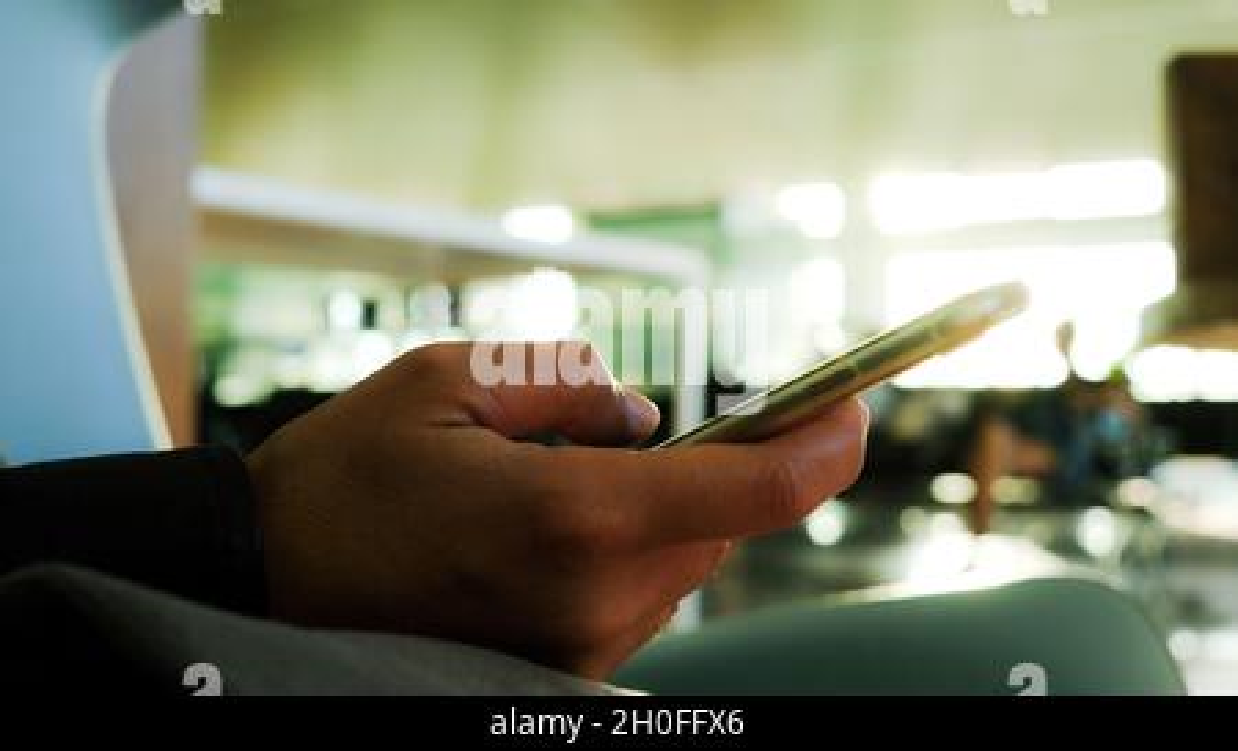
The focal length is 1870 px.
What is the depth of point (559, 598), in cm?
47.9
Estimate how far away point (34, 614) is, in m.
0.413
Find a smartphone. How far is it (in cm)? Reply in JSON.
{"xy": [859, 367], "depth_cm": 48.7}
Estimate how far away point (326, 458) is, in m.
0.506
